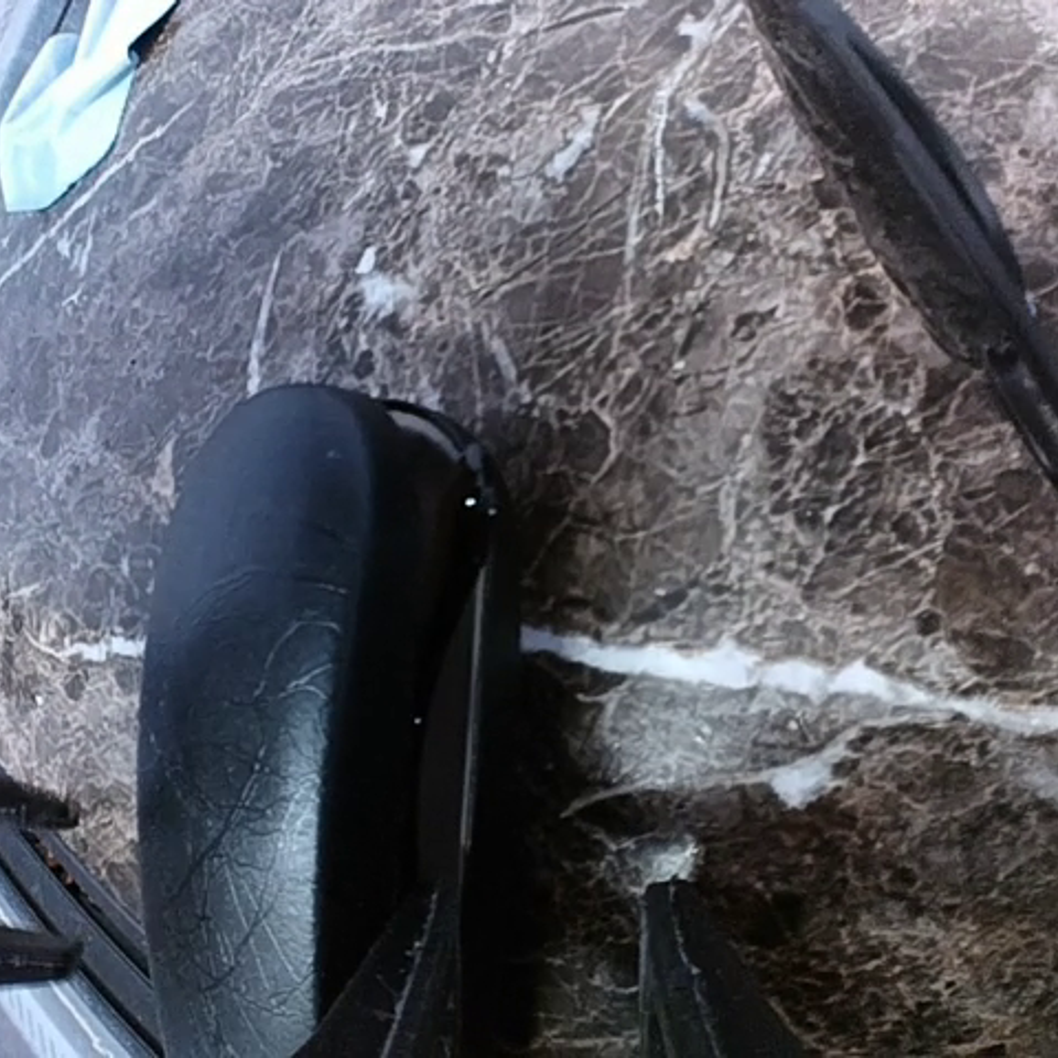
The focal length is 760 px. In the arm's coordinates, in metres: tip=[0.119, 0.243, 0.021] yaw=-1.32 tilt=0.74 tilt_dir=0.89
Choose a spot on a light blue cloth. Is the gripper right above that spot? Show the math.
Light blue cloth: pixel (62, 120)
Where the gripper would land: (598, 882)
Offset right in the image: about -0.237 m
Offset up in the image: about 0.245 m
Image right, in the arm's axes = (cos(yaw), sin(yaw)) = (cos(-1.32), sin(-1.32)) = (0.248, -0.969)
Image up, in the arm's axes = (-sin(yaw), cos(yaw)) = (0.969, 0.248)
Move = offset right * image right + offset up * image up = -0.237 * (0.248, -0.969) + 0.245 * (0.969, 0.248) = (0.179, 0.290) m
New position = tip + move = (0.119, 0.243) + (0.179, 0.290) = (0.298, 0.533) m
Distance to move = sqrt(0.179^2 + 0.290^2) = 0.341 m
Lined up (within 0.02 m)? 0.341 >= 0.02, so no
